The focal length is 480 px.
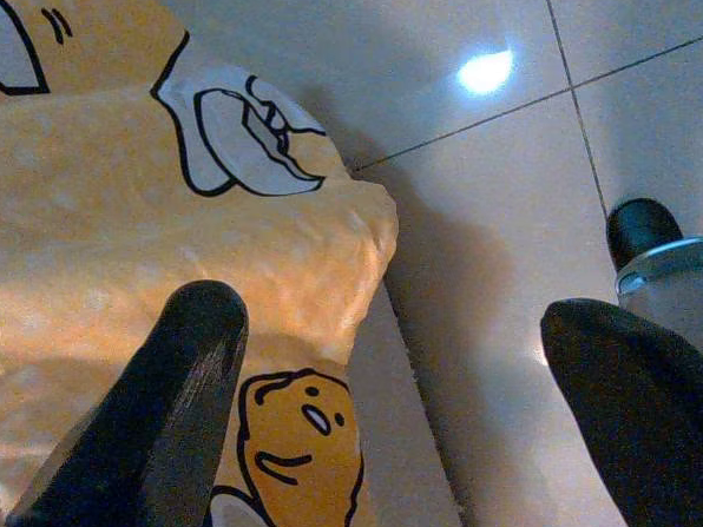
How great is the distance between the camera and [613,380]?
7.9 centimetres

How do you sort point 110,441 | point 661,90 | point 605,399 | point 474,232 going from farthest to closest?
point 474,232
point 661,90
point 605,399
point 110,441

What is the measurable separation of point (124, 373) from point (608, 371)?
0.265ft

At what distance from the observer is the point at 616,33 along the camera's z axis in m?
0.508

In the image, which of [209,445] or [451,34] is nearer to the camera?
[209,445]

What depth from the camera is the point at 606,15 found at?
1.669 feet

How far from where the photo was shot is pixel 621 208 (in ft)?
1.760

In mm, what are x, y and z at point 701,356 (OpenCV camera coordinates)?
(53, 14, 72)

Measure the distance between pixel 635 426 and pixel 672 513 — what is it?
1.2 cm

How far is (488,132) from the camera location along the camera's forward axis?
1.937 feet

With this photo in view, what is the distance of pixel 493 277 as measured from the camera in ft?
2.047

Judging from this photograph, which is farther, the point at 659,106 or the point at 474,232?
the point at 474,232

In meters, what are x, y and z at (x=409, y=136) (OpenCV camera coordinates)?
(0.077, -0.168, 0.637)

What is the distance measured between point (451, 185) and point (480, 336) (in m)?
0.206

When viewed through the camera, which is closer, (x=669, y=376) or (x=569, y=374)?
(x=669, y=376)

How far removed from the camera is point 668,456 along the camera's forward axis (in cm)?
6.7

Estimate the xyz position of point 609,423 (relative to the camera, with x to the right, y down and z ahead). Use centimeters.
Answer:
(4.4, 2.7, 8.1)

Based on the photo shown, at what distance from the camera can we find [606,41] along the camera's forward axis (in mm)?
514

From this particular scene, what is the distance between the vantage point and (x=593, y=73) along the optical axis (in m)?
0.527

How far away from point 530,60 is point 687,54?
0.151 metres

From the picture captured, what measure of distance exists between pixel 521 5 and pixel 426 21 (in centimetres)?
11.2

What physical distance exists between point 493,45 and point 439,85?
77 millimetres

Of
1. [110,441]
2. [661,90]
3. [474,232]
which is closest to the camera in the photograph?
[110,441]
